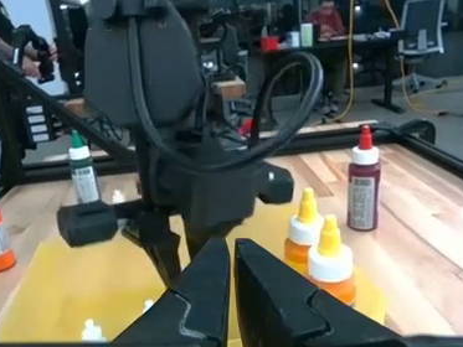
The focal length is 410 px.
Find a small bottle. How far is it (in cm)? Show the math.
Location: (365, 166)
Edges: (364, 127), (364, 229)
Span in pixels = 229 - 127 = 102 px
True span ~ 11.7 cm
Depth = focal length * true span / span in pixels = 410 * 11.7 / 102 = 47.0 cm
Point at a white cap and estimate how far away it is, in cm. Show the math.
Location: (329, 268)
Edges: (309, 263), (353, 263)
Span in pixels = 353 - 309 = 44 px
True span ~ 2.6 cm
Depth = focal length * true span / span in pixels = 410 * 2.6 / 44 = 24.2 cm
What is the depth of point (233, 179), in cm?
25.1
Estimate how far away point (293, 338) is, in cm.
6.1
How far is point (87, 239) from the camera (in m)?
0.266
